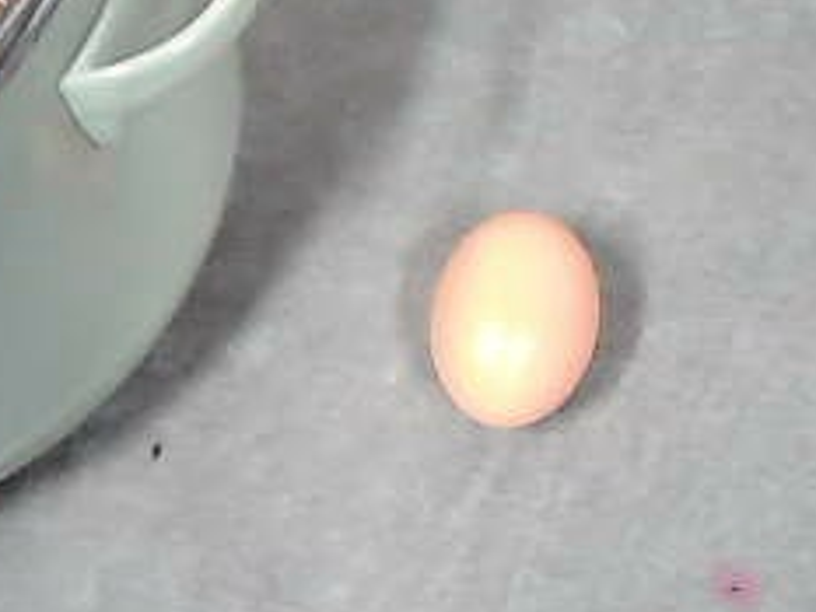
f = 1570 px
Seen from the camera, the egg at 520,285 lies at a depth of 39.5 centimeters.
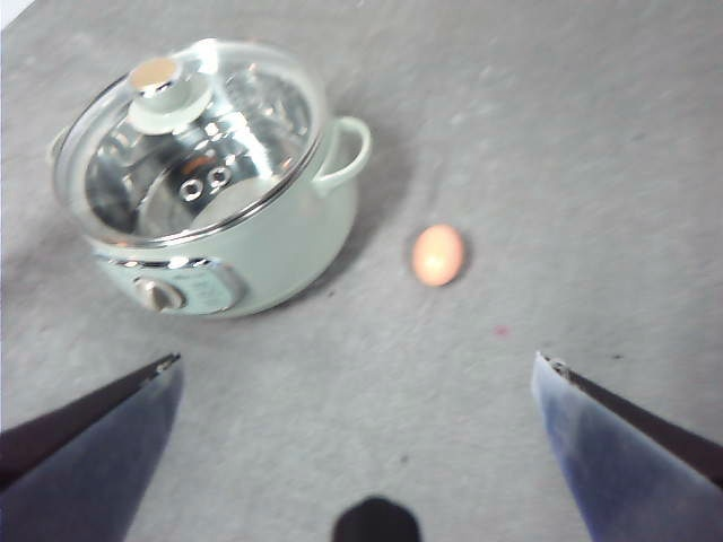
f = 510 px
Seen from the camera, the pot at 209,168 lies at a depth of 51.6 centimeters.
